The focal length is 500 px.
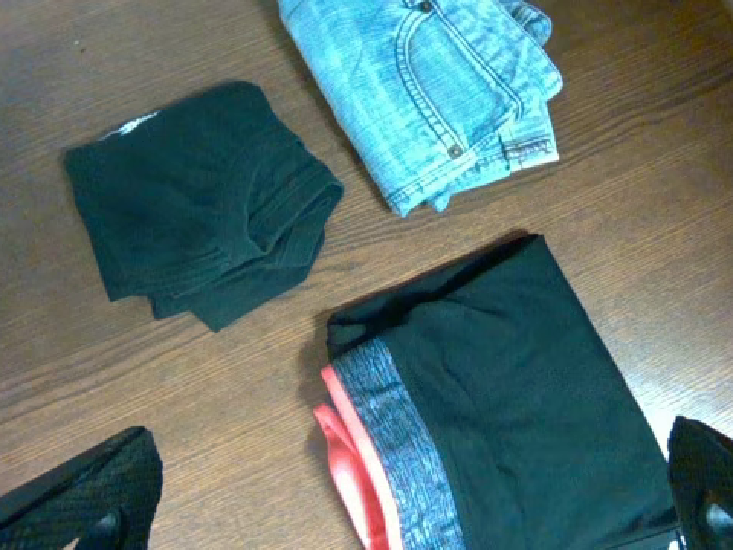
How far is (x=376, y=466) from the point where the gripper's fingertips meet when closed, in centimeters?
21.0

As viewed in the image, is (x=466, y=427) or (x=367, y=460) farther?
(x=466, y=427)

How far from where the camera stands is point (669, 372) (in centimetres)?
34.9

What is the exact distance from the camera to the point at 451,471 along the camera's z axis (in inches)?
11.87

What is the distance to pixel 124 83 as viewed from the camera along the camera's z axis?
0.394 metres

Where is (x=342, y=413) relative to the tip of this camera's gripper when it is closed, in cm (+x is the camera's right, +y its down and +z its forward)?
(-1.9, 5.0, 21.0)

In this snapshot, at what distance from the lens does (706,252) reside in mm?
363

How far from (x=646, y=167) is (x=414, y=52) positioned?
20.1 centimetres

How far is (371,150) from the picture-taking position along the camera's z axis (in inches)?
13.72

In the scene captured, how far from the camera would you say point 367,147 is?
35.0cm

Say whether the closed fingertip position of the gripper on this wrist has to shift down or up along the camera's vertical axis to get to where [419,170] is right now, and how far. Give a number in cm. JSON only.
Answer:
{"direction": "up", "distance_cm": 10.7}

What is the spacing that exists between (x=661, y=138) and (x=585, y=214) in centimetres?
9.2

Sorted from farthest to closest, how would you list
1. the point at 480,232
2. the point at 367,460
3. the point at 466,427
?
the point at 480,232
the point at 466,427
the point at 367,460

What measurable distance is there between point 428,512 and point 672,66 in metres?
0.391

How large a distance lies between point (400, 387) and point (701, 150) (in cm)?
30.5

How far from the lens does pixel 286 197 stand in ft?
1.131

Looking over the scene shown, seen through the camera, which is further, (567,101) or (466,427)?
(567,101)

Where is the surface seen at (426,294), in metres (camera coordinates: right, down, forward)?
(0.044, 0.014, 0.354)

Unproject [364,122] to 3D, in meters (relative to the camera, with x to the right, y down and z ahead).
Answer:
(-0.001, -0.106, 0.347)

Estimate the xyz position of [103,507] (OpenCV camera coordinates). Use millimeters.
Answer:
(-39, 35, 76)

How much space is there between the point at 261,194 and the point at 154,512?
0.900 feet

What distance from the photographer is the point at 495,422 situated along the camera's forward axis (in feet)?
1.053

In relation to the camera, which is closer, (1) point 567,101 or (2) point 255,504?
(2) point 255,504

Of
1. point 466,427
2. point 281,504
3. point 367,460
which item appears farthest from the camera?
point 281,504

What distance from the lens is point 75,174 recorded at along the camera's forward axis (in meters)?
0.349

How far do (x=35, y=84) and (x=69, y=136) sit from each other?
0.052 metres

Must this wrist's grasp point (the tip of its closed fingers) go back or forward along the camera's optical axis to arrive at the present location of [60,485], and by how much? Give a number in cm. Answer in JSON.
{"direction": "back", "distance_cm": 2.3}
